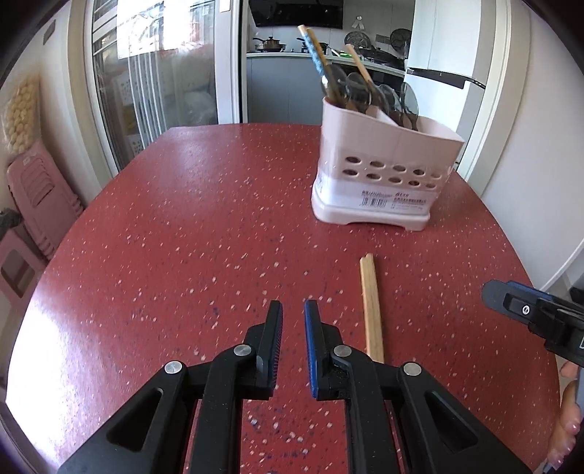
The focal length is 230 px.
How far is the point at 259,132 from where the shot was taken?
453 mm

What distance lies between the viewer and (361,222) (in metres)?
0.261

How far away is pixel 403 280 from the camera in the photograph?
0.207m

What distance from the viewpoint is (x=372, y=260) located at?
0.216m

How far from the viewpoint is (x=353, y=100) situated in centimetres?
20.4

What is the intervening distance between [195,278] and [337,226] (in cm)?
16.2

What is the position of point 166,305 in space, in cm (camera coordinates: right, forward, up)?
(-11.6, 17.6, -5.1)

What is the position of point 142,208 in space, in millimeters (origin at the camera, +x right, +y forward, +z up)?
(-218, 264, 58)

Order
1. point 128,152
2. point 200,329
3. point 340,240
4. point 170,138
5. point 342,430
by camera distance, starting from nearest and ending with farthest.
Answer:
point 342,430 → point 200,329 → point 340,240 → point 170,138 → point 128,152

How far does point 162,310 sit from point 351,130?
0.756ft

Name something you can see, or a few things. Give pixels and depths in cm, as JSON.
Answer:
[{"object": "pink utensil holder", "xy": [383, 171], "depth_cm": 20.1}, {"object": "red speckled table", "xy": [183, 225], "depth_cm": 24.3}]

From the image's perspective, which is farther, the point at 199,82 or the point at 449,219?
the point at 199,82

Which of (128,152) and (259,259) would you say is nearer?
(259,259)

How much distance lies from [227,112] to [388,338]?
2.043 feet

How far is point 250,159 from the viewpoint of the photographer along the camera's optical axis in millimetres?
357

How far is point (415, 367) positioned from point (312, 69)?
1989 mm

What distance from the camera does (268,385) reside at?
6.6 centimetres

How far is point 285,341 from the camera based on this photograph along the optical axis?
0.540ft
